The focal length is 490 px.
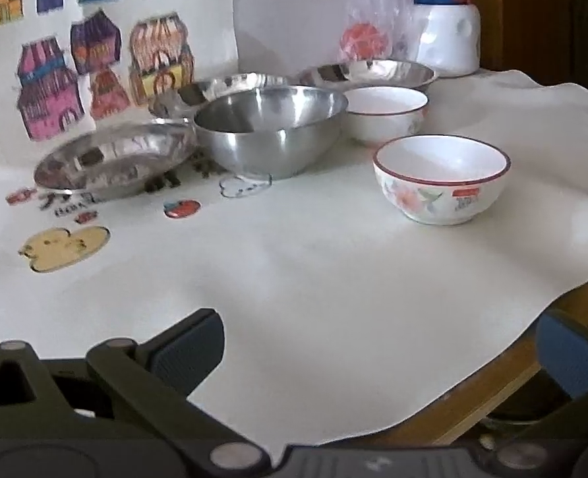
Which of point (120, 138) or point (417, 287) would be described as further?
point (120, 138)

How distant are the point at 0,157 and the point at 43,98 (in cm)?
8.6

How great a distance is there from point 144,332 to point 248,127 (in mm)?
224

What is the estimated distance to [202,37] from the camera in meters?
0.561

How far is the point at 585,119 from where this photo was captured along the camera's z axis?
43.6 centimetres

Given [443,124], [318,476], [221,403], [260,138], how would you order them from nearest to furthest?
[318,476] → [221,403] → [260,138] → [443,124]

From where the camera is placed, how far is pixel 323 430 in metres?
0.186

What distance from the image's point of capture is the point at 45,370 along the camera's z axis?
0.077 meters

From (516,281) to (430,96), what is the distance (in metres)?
0.352

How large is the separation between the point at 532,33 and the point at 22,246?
2.395 ft

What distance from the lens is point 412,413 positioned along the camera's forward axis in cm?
18.7

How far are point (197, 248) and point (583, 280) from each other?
0.764 feet

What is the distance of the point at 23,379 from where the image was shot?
3.02 inches

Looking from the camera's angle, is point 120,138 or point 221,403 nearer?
point 221,403

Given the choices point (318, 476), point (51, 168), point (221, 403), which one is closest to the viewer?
point (318, 476)

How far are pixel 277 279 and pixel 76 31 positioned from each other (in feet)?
1.322

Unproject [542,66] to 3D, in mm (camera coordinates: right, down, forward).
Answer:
(399, -280, 687)

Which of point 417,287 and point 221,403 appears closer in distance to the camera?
point 221,403

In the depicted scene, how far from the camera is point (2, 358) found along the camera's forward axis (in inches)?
3.08

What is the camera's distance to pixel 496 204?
311 millimetres

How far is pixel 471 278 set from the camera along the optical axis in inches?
9.91

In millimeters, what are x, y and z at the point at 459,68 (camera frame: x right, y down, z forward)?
(215, -225, 592)

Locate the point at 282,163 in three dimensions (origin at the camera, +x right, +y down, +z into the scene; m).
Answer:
(-0.009, -0.056, 0.363)
